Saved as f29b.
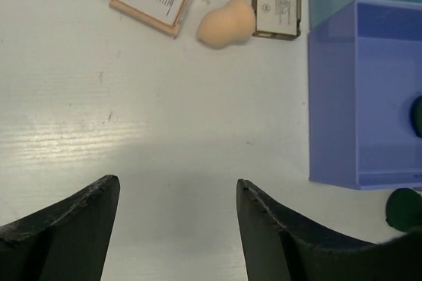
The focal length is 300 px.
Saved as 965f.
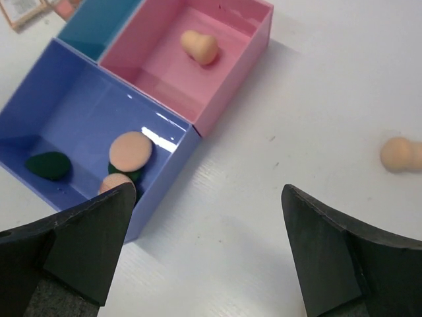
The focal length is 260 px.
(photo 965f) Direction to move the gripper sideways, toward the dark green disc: left.
